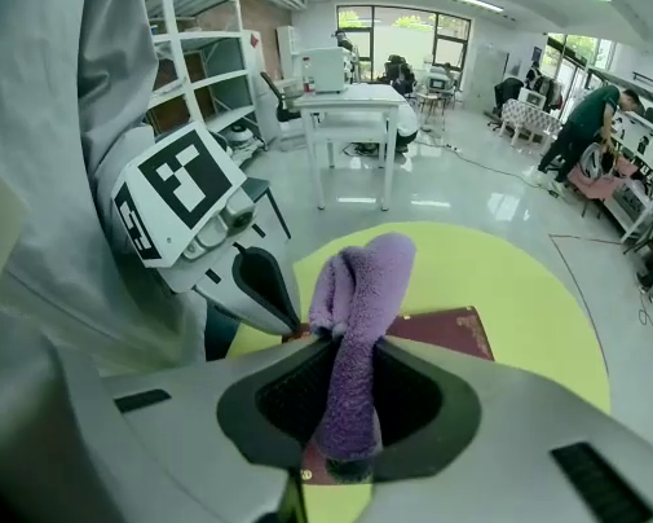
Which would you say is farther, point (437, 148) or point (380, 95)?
point (437, 148)

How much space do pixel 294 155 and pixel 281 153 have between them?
207 millimetres

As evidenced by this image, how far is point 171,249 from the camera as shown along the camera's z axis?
0.336ft

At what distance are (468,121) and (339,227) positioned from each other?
13.538ft

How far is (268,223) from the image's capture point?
1.42 m

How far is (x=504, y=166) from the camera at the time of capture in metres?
1.72

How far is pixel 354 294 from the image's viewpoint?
0.351 ft

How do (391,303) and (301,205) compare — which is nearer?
(391,303)

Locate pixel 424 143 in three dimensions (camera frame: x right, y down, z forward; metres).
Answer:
(1.294, -1.578, 2.098)

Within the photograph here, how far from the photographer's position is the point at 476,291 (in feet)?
0.79

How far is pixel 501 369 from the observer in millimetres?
49

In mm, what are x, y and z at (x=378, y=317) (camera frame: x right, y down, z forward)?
(27, 30, 99)

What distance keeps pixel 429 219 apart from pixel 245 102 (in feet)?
8.00

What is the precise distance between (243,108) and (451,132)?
3.10 metres

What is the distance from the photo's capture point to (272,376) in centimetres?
6.6

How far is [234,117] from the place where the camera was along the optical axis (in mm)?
1620

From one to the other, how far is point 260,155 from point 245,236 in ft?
7.96

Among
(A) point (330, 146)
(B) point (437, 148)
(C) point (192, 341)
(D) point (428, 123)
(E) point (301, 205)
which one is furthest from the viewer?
(D) point (428, 123)

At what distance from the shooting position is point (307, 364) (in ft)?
0.26

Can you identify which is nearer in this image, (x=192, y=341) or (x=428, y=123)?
(x=192, y=341)

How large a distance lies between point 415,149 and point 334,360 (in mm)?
2590

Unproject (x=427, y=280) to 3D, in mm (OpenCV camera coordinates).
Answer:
(148, 31, 265)

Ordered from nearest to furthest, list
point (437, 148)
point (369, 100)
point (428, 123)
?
point (369, 100)
point (437, 148)
point (428, 123)
